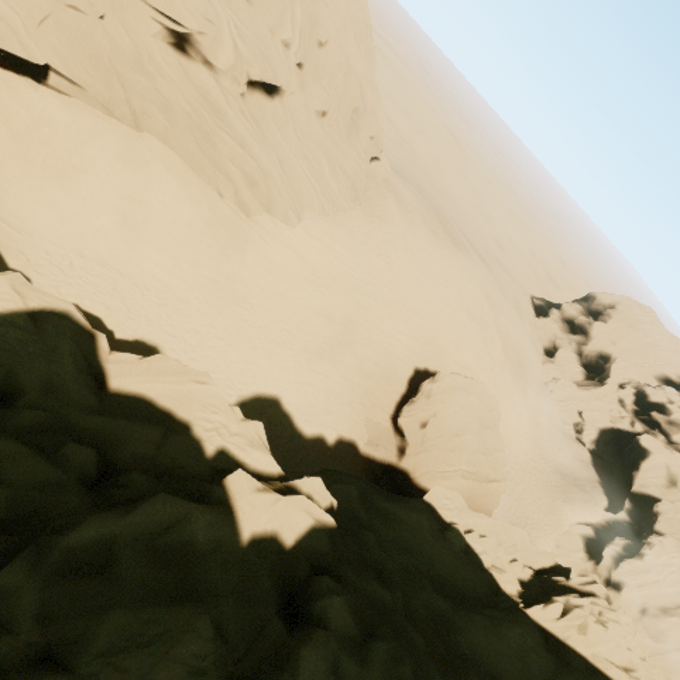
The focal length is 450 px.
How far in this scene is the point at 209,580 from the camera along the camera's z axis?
5.51 metres

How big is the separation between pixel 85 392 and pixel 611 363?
7273cm

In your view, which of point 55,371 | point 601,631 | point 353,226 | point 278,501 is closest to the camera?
point 278,501

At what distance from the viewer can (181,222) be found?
80.5 ft

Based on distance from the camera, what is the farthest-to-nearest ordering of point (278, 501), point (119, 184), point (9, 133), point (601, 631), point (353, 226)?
point (353, 226) → point (119, 184) → point (9, 133) → point (601, 631) → point (278, 501)

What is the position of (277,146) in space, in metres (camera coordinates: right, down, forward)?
(-3.68, -11.86, 29.15)

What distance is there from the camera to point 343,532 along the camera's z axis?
32.1ft

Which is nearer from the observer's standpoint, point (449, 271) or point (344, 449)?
point (344, 449)

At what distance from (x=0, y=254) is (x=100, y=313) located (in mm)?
3917

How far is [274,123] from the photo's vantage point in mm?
29046

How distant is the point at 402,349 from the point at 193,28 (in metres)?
21.7

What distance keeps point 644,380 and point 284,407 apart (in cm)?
6318

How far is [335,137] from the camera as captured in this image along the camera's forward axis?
35.0m

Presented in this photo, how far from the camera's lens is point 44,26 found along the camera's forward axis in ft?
63.6

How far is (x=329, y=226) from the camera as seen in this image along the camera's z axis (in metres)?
33.1

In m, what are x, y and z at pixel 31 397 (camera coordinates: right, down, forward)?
(-4.64, 0.90, 7.30)

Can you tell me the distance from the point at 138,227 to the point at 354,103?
19766 millimetres

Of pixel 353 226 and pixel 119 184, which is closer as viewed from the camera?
pixel 119 184

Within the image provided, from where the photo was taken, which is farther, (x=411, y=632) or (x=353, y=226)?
(x=353, y=226)

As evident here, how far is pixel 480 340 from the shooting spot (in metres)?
43.7

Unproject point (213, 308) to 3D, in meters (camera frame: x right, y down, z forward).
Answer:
(-6.54, -1.60, 24.84)

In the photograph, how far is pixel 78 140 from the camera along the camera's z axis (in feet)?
70.5

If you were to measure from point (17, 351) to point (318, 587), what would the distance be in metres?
6.10
